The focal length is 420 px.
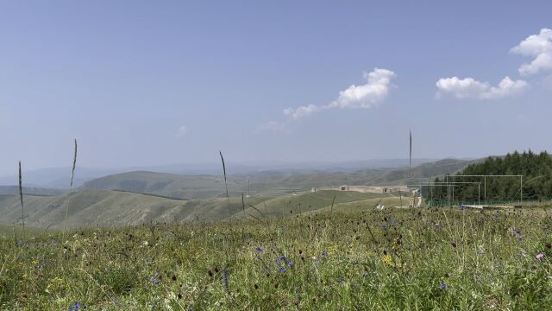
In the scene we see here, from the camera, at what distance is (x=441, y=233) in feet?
26.1

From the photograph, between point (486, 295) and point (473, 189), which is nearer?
point (486, 295)

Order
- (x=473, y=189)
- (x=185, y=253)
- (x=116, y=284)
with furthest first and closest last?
(x=473, y=189), (x=185, y=253), (x=116, y=284)

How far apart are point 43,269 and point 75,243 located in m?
3.76

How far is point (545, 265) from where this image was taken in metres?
4.14

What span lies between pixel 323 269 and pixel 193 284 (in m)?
1.60

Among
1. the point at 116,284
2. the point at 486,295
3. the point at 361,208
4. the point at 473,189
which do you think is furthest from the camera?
the point at 473,189

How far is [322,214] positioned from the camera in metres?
20.1

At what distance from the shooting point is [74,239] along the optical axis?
39.3 feet

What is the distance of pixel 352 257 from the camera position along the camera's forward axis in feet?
20.6

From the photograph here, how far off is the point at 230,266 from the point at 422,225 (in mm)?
4190

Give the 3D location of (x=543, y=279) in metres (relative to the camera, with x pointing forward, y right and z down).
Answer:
(3.79, 2.41, 1.11)

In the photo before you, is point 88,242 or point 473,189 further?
point 473,189

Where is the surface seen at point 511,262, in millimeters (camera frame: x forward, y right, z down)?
(4527, 2527, 1145)

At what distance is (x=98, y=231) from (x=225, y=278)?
12.1 meters

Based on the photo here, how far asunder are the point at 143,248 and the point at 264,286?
196 inches

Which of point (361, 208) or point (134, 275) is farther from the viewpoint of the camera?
point (361, 208)

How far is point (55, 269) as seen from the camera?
6832 mm

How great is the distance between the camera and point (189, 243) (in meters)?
9.27

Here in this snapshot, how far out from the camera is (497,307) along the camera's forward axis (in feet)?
11.4

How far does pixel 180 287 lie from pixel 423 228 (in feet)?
15.6

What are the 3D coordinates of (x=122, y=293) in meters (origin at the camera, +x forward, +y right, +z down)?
(5.75, -2.09, 1.88)

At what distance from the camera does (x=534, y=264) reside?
406 centimetres
